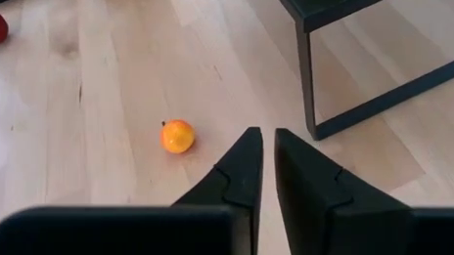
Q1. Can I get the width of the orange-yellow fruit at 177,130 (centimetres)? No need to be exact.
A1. Best guess: 3 centimetres.

